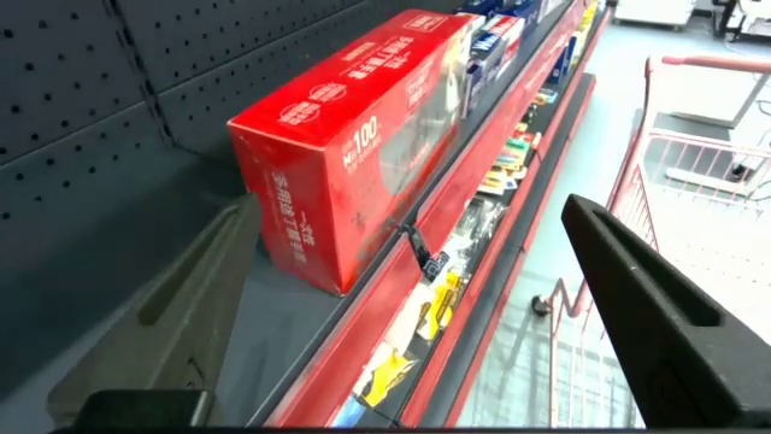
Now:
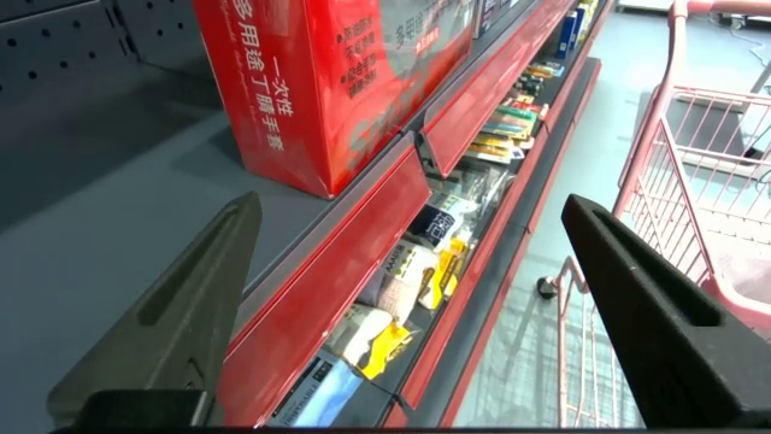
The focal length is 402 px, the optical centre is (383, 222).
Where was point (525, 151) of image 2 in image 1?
[518, 181]
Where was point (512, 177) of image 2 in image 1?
[504, 209]
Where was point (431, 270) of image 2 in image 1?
[428, 304]
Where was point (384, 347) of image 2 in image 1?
[385, 376]
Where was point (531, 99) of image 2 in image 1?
[525, 127]
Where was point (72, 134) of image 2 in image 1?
[129, 227]
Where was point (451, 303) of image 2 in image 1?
[447, 331]
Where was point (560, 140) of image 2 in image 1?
[554, 161]
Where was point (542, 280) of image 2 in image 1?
[536, 298]
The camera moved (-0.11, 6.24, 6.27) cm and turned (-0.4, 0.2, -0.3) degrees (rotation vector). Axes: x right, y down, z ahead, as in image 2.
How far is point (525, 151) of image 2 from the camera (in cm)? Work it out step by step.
In image 1: (518, 181)
Lens distortion: small
Corrected for the turn = (518, 181) rotated by (0.4, -0.2, 0.3) degrees = (517, 179)
Shift in y = 179 − 151 = 28 px
Pixels from centre = 179 − 222 = -43 px
Depth = (focal length × move down − pixels from centre × move ahead) ÷ shift = (402 × 6.24 − (-43) × 6.27) ÷ 28 = (2508.48 − (-269.61)) ÷ 28 = 2778.09 ÷ 28 = 99.2 cm
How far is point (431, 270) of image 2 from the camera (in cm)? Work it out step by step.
In image 1: (428, 304)
Lens distortion: small
Corrected for the turn = (428, 304) rotated by (0.4, -0.2, 0.3) degrees = (426, 301)
Shift in y = 301 − 270 = 31 px
Pixels from centre = 301 − 222 = 79 px
Depth = (focal length × move down − pixels from centre × move ahead) ÷ shift = (402 × 6.24 − 79 × 6.27) ÷ 31 = (2508.48 − 495.33) ÷ 31 = 2013.15 ÷ 31 = 64.9 cm
